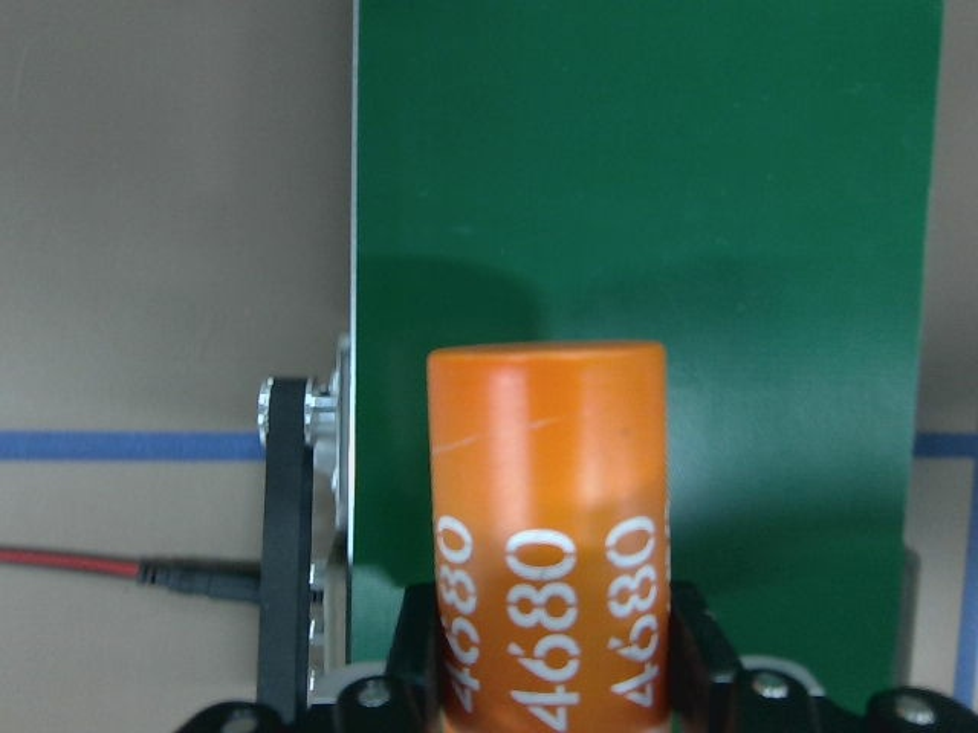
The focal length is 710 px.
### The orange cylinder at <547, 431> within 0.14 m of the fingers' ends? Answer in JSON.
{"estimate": true}

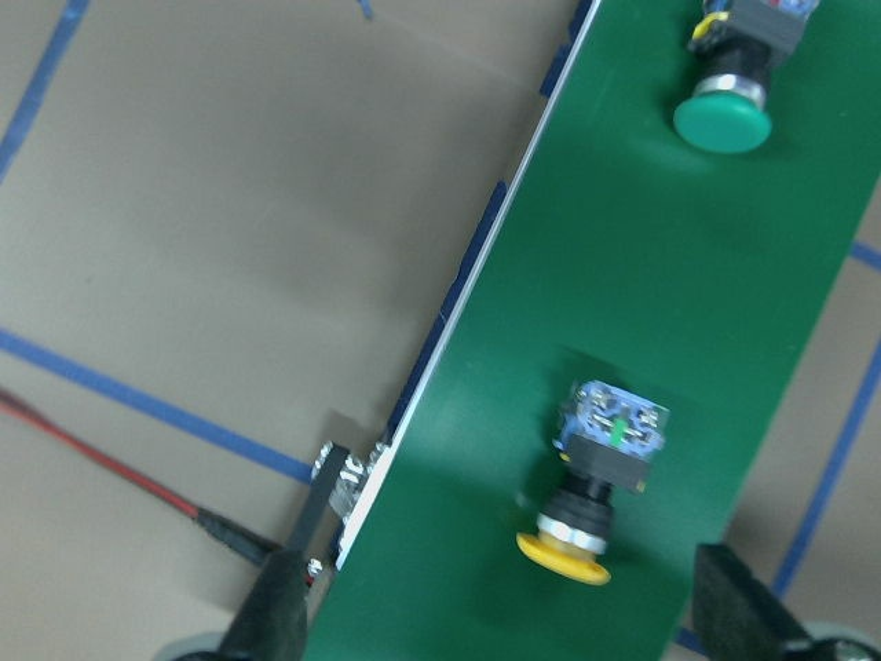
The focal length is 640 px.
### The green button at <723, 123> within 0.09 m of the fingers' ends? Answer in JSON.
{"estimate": false}

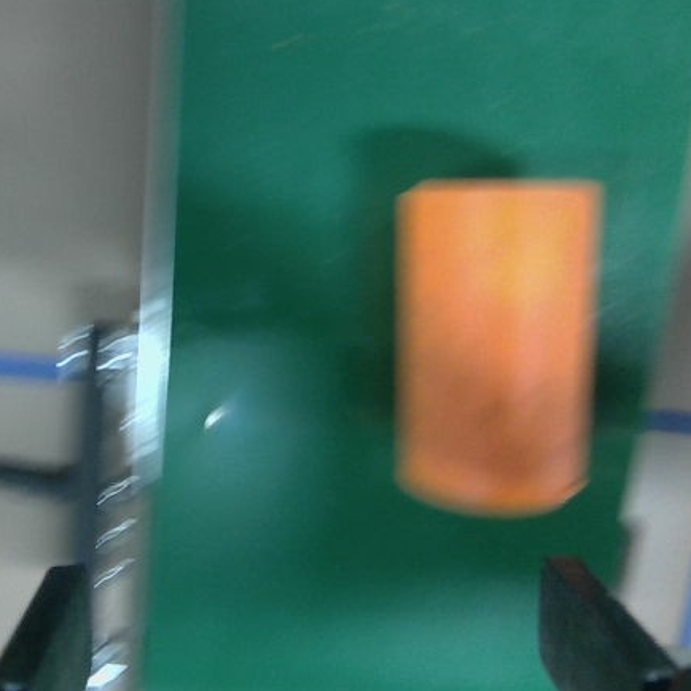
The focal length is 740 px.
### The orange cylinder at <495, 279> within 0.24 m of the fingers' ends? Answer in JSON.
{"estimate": true}

